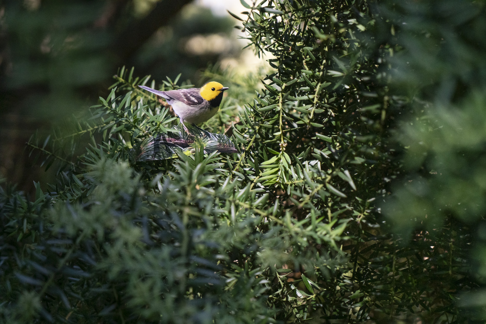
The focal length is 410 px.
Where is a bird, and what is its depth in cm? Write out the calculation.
Position in the image: (194, 101)
Endpoints: (138, 86), (220, 101)
Size in the image = √((220 - 138)² + (101 - 86)²) = 83 px
Physical size ≈ 11.3 cm
Depth = focal length · physical size / size in the image = 410 · 11.3 / 83 = 55.8 cm
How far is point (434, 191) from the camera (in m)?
0.284
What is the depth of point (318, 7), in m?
0.360
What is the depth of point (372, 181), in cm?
34.3
